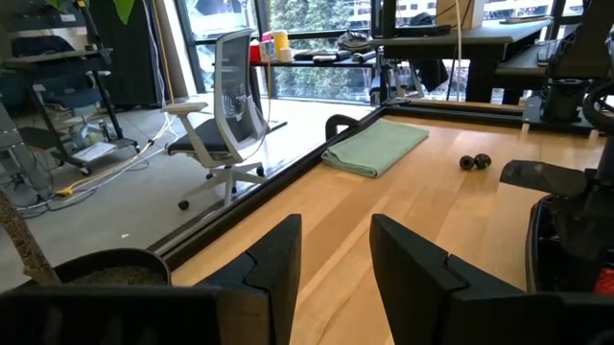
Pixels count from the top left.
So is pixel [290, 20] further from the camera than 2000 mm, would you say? Yes
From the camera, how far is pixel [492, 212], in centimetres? 41.2 cm
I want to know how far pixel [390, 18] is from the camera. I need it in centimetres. 113.7 cm
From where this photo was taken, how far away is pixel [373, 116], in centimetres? 75.7 cm
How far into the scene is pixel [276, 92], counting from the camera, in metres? 4.093 m
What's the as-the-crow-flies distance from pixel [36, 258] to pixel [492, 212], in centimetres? 46.5 cm
